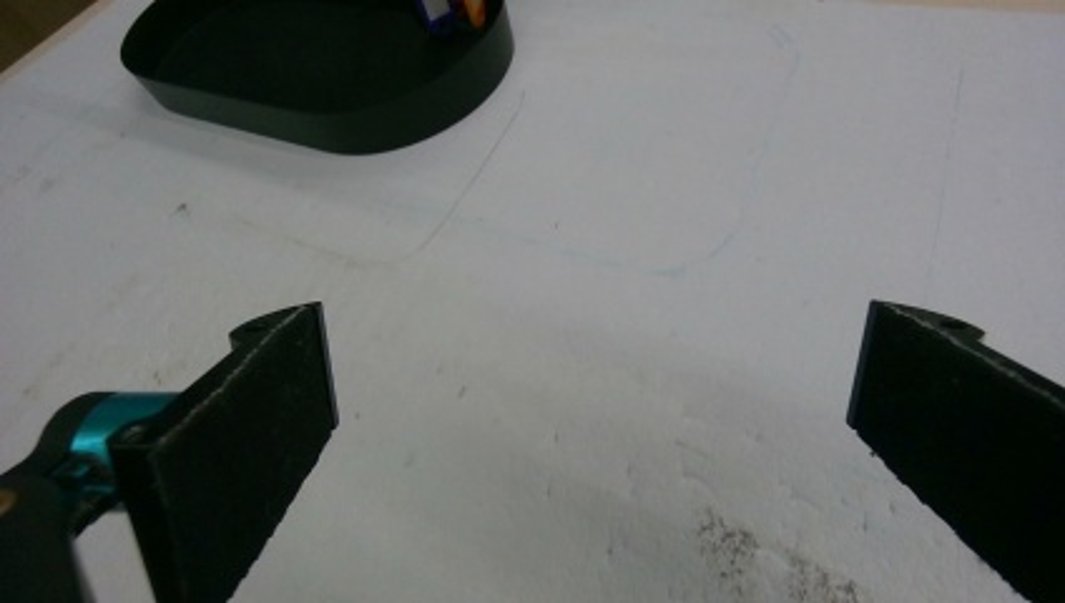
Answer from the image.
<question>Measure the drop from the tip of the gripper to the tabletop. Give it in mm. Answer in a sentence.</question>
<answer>The tips are 96mm up.</answer>
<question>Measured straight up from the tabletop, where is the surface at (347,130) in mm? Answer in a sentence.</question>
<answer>Its height is 19mm.</answer>
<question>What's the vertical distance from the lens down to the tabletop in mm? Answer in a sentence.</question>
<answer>The camera is at 194mm.</answer>
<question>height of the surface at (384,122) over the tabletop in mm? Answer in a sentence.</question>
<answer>Its height is 20mm.</answer>
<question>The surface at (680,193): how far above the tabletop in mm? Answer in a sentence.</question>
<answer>It's 0mm up.</answer>
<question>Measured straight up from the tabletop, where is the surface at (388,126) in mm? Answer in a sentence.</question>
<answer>It's 17mm up.</answer>
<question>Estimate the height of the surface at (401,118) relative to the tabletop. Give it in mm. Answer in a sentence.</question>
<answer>Its height is 20mm.</answer>
